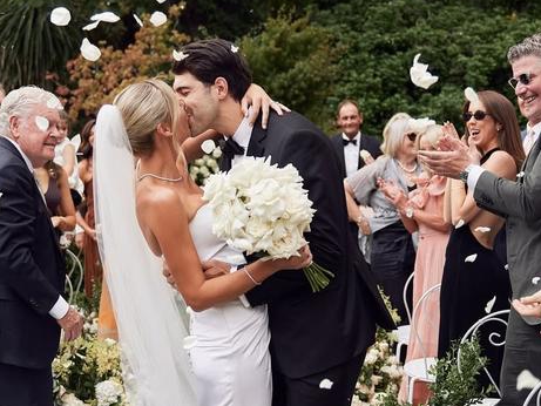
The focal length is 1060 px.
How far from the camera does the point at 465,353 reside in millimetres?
4792

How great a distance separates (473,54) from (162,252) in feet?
41.6

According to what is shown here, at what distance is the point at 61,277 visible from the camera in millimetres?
5043

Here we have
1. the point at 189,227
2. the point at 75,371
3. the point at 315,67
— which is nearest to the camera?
the point at 189,227

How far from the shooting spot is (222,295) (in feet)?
12.4

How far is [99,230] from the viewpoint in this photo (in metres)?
4.53

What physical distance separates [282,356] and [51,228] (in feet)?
5.16

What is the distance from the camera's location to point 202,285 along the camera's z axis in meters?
3.81

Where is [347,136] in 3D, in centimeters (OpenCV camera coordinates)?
(75, -64, 1023)

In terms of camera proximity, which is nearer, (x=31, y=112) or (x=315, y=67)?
(x=31, y=112)

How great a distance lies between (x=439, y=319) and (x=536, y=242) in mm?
1985

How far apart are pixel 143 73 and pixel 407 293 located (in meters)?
6.80

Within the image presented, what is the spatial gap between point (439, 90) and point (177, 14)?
160 inches

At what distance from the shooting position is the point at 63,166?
954 cm

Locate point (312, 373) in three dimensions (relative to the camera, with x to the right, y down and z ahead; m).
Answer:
(0.15, 0.62, 3.86)

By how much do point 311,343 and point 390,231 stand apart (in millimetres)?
4607

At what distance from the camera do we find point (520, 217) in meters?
4.33

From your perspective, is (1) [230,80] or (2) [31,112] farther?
(2) [31,112]

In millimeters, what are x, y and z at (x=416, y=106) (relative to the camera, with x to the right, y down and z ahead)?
(2111, -1405, 15445)

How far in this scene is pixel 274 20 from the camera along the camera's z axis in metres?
15.6

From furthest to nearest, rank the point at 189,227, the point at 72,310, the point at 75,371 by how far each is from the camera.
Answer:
1. the point at 75,371
2. the point at 72,310
3. the point at 189,227

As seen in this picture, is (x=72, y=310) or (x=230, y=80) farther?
(x=72, y=310)

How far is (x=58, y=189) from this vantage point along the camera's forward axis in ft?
28.2
